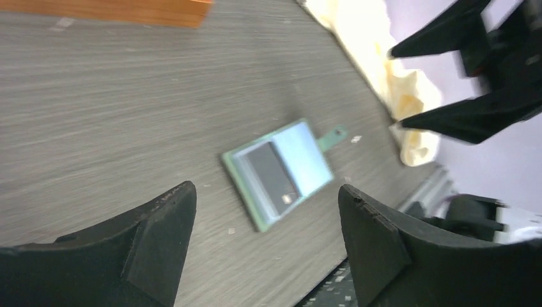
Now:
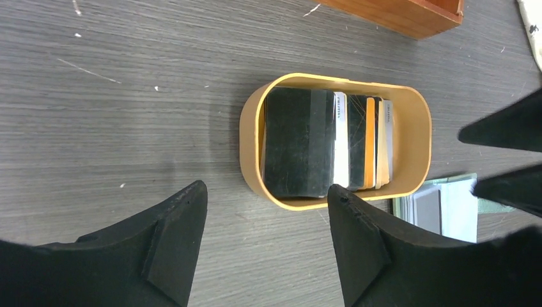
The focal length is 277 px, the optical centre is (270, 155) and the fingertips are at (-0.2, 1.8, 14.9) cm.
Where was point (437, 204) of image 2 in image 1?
[273, 155]
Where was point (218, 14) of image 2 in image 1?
out of view
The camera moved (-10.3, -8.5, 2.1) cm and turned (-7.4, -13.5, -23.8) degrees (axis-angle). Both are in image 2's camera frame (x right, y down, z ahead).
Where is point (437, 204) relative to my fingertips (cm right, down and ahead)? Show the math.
In image 1: (273, 155)
Lens distortion: small
Without the rotation = (273, 155) rotated by (7.4, 13.5, 23.8) degrees = (345, 134)
Shift in x = 345 - 437 = -92 px
Pixels from centre = 345 - 270 = 75 px
Depth = (focal length * move right - pixels from centre * move ahead) / shift = (277 * (-10.3) - 75 * 2.1) / (-92) = (-2853.1 - 157.5) / (-92) = -3010.6 / (-92) = 32.7 cm
Right of the camera: about 19.9 cm
Down from the camera: about 5.9 cm
Offset = (right, down, depth) - fingertips = (19.9, 5.9, 32.7) - (-0.2, 1.8, 14.9) = (20.1, 4.1, 17.8) cm
Would the fingertips close on that exact spot? no
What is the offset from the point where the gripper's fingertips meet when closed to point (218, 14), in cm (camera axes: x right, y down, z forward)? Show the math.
In image 1: out of view, so can't triangulate
Depth: about 21.6 cm
Right of the camera = (x - centre x) * depth / focal length = (218 - 270) * 21.6 / 277 = -4.1 cm
Down from the camera = (y - centre y) * depth / focal length = (14 - 155) * 21.6 / 277 = -11.0 cm
Offset = (right, down, depth) - fingertips = (-4.1, -11.0, 21.6) - (-0.2, 1.8, 14.9) = (-3.9, -12.8, 6.7) cm
Would the fingertips close on that exact spot? no
